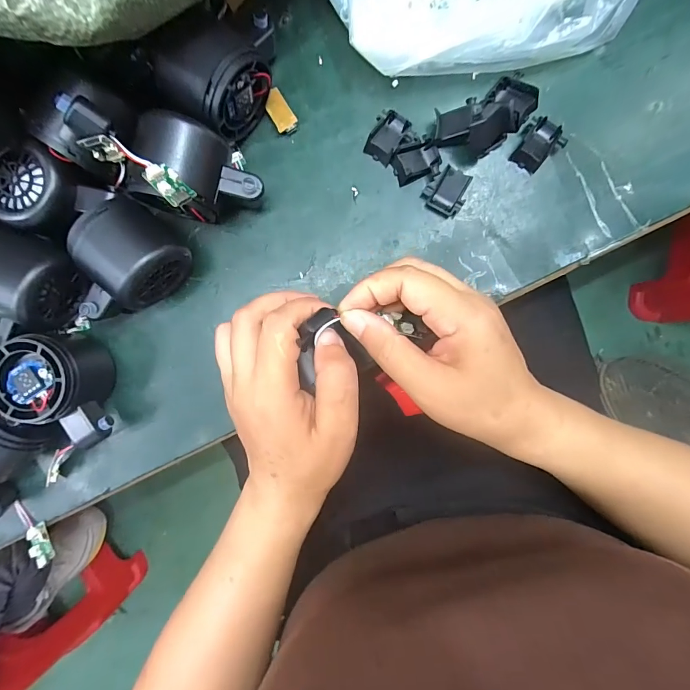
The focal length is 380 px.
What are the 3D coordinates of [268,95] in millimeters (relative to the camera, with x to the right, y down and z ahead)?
(-54, -176, 271)

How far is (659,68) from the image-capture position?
0.881ft

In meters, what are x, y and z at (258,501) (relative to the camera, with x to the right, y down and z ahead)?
(-0.054, 0.098, 0.240)

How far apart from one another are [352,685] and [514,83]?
35.5 cm

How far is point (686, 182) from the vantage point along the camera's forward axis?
0.882 feet

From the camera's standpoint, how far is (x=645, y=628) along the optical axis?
0.499 ft

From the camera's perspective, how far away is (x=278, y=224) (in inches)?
11.13

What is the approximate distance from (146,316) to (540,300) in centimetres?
42.0

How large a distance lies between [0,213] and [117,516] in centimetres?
111.8

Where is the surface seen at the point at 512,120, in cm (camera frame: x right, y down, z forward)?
(11.2, -14.9, 25.5)

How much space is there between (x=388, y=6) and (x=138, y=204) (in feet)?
0.71

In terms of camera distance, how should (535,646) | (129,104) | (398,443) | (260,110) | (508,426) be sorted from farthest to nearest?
(398,443) → (260,110) → (129,104) → (508,426) → (535,646)

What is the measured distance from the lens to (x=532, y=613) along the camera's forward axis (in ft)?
0.53

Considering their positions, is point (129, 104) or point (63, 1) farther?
point (129, 104)

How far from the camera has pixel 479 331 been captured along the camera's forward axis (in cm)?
19.1

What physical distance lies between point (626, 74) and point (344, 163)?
0.20m

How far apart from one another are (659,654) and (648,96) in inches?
13.05

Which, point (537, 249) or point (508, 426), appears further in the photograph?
point (537, 249)

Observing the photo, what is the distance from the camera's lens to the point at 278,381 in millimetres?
206

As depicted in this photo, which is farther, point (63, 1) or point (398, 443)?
point (398, 443)

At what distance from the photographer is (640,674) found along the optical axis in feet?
0.46

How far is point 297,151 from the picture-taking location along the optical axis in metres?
0.28

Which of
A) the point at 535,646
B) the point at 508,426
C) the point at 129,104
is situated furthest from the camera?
the point at 129,104
